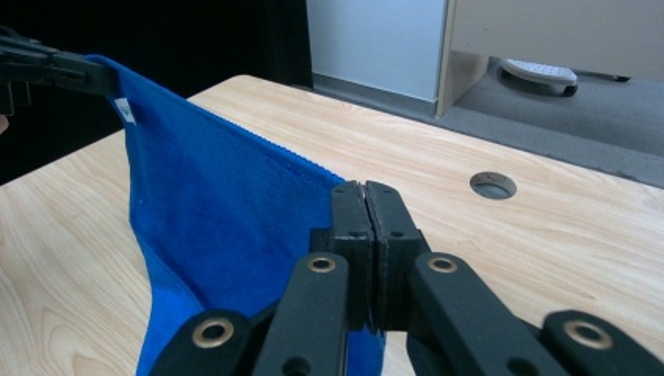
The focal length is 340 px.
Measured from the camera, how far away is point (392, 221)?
0.281 feet

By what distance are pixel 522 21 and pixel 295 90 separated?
3.531ft

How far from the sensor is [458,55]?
1.54m

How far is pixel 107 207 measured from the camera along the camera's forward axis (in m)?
0.42

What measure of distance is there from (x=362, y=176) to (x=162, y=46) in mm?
1255

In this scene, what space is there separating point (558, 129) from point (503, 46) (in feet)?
1.50

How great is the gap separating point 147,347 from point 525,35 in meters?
1.49

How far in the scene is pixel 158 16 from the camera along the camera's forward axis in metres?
1.27

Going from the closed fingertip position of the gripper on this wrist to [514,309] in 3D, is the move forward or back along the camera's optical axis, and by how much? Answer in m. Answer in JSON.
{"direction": "forward", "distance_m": 0.163}

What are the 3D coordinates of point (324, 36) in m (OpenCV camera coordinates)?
(-0.034, -0.798, 1.797)

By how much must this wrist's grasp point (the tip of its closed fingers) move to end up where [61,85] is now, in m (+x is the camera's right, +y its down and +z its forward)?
(-0.208, -0.082, 0.137)

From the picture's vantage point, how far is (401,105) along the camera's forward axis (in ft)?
5.65

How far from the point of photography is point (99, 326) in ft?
0.97

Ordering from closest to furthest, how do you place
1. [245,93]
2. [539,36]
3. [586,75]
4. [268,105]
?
[268,105] → [245,93] → [539,36] → [586,75]

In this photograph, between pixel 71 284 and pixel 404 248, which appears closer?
pixel 404 248

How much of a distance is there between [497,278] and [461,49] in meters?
1.38

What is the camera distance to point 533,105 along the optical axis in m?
1.64

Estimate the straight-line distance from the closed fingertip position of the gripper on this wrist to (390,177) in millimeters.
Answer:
311

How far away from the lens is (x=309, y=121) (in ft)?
1.77

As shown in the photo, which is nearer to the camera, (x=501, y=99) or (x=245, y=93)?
(x=245, y=93)

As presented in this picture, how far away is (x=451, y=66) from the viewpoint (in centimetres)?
153.6

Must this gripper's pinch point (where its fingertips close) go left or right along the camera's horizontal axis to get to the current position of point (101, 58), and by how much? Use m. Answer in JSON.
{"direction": "left", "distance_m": 0.182}

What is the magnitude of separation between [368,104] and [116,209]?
4.926 ft

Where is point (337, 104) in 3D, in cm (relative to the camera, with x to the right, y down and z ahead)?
(1.0, -14.0, 57.3)

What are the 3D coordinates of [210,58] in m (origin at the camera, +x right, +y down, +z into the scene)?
(-0.530, -0.566, 1.488)

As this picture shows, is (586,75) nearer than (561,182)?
No

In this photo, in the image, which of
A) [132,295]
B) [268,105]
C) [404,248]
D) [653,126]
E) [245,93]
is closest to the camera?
[404,248]
